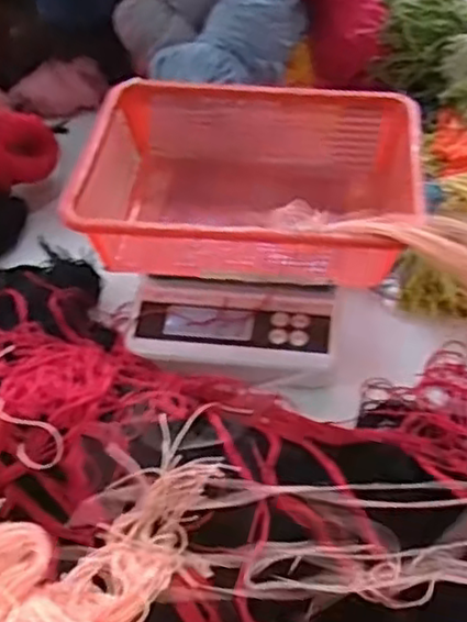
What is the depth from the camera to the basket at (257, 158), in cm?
58.1
